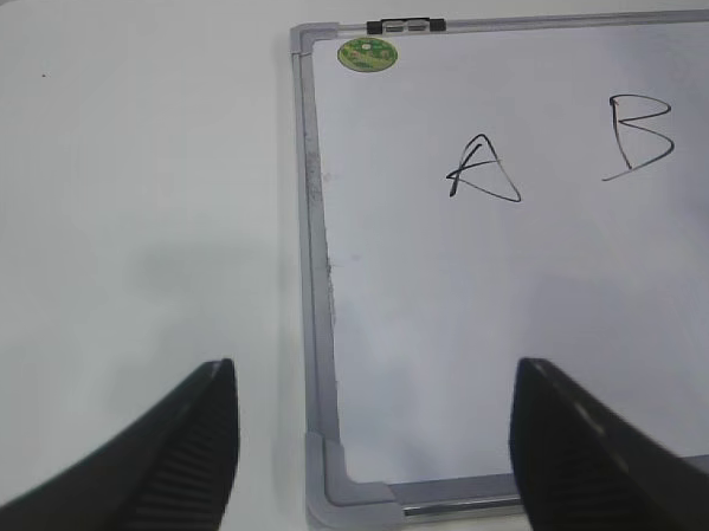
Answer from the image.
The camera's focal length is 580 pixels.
- the board at (341, 480) depth: 26.5 cm
- the spot at (466, 299) ↔ the board at (341, 480) distance: 11.8 cm
- the spot at (94, 250) depth estimate: 35.0 cm
- more distant of the spot at (158, 481) / the spot at (92, 414): The spot at (92, 414)
- the spot at (83, 144) distance to camera: 40.2 cm
- distance camera to the spot at (128, 64): 45.2 cm
- the spot at (532, 487) distance from viewpoint: 10.9 cm
- estimated depth of the spot at (466, 299): 32.2 cm
